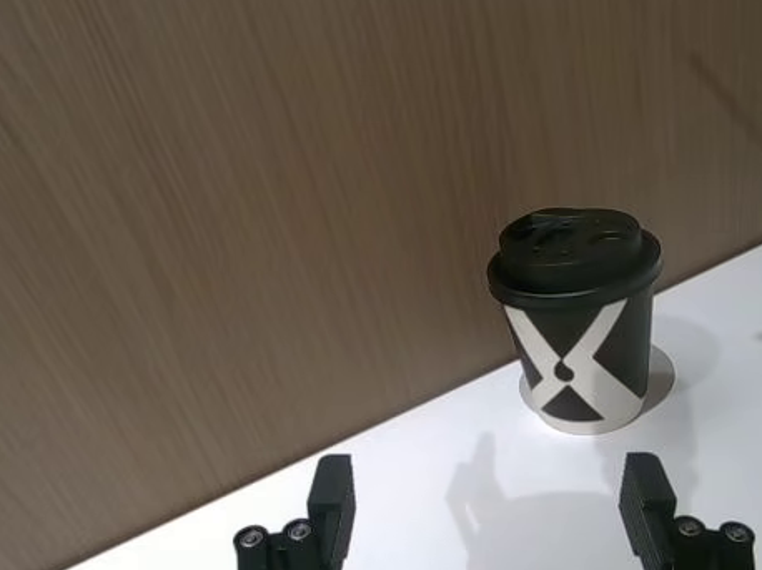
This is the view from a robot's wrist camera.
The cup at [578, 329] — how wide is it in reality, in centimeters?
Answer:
7.3 centimeters
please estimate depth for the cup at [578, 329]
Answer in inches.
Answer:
12.4 inches
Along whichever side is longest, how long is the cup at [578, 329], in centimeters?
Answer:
12.2 centimeters
